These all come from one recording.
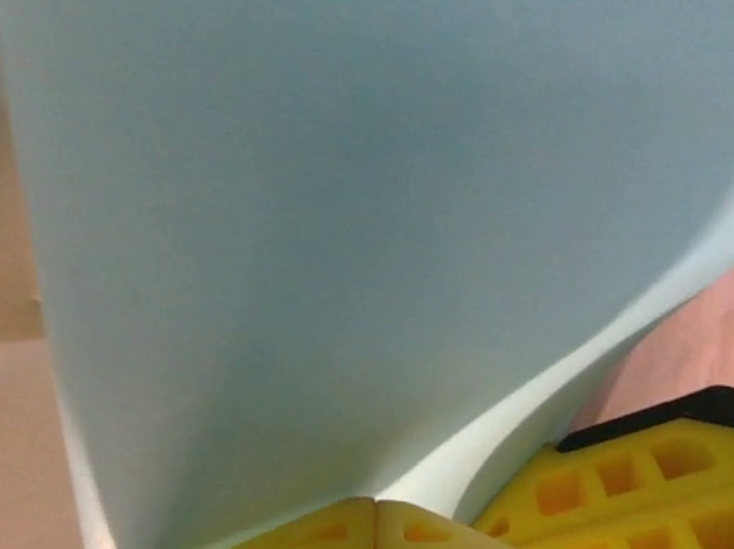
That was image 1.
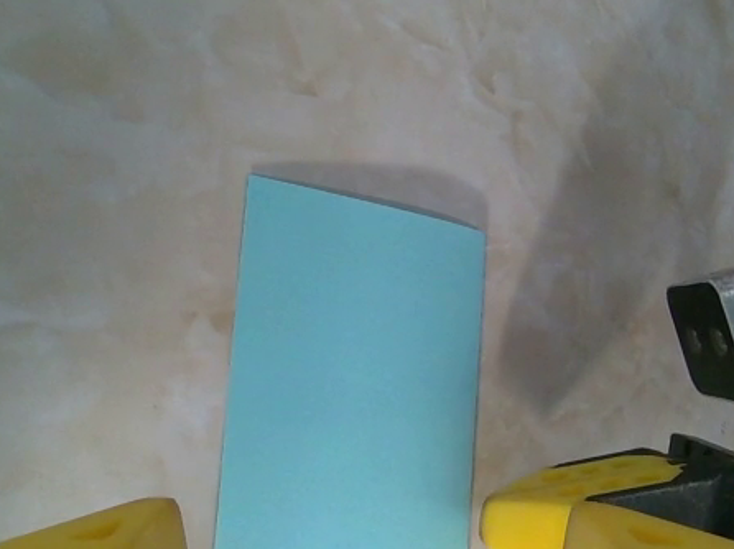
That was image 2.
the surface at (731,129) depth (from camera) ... 397mm
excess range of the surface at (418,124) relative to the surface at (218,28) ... 47mm
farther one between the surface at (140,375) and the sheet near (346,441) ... the sheet near (346,441)
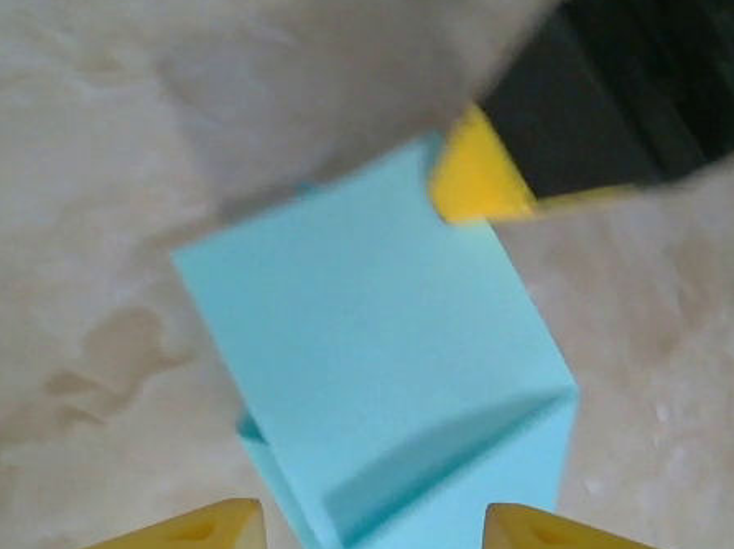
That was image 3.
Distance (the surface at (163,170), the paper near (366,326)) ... 93mm
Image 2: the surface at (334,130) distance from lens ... 208mm
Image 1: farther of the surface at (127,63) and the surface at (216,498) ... the surface at (216,498)
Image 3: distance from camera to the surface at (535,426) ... 201mm
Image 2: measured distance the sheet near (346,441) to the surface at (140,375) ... 70mm
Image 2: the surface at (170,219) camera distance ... 173mm
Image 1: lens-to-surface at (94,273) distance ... 64mm
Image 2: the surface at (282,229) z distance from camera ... 194mm
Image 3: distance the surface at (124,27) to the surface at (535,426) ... 205mm
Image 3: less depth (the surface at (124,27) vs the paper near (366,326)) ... the paper near (366,326)
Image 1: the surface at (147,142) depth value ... 63mm
